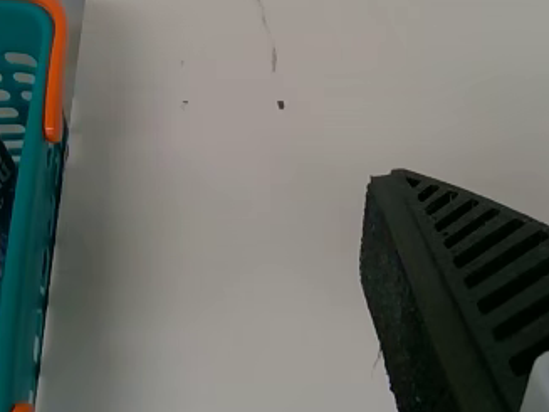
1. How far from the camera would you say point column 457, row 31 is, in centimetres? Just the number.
42.3
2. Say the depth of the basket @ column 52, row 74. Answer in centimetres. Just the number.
32.3
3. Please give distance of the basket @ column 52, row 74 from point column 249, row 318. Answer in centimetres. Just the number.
15.9
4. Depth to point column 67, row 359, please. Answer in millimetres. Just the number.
327
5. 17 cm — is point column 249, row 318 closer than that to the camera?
no
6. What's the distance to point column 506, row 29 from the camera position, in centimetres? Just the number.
42.4
